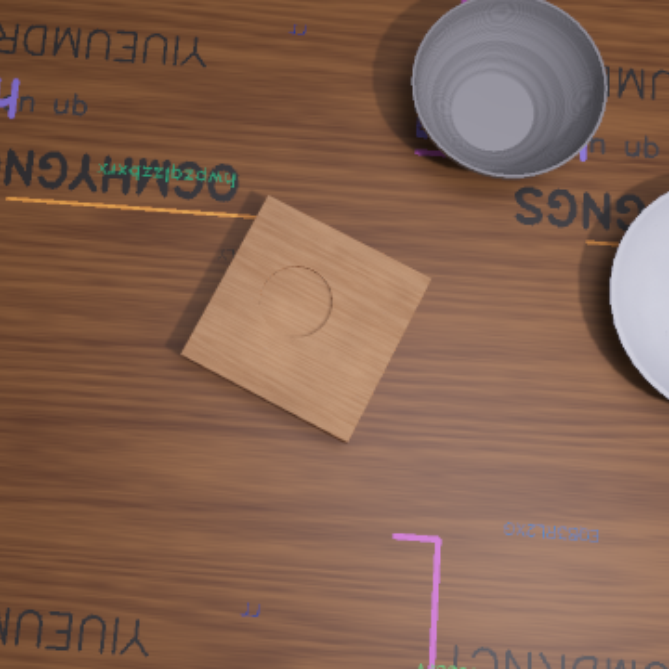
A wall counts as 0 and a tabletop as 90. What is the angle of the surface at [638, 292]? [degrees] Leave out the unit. 60
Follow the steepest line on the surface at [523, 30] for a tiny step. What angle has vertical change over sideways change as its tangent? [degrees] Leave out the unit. 53
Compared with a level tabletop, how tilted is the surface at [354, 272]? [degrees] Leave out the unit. 0
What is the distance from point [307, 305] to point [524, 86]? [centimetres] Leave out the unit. 20.8
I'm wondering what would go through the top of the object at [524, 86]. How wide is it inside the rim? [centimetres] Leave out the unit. 11.5
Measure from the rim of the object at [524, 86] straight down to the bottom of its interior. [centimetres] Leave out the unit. 4.2
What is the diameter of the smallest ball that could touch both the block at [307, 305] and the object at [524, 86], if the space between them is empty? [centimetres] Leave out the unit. 6.8
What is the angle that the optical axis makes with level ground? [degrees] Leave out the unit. 81
